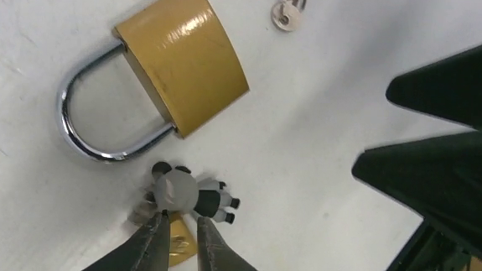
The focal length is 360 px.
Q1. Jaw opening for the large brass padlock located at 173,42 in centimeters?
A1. 5.8 cm

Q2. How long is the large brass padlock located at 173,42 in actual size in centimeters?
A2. Maybe 9.8 cm.

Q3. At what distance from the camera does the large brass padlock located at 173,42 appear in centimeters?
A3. Roughly 18.0 cm.

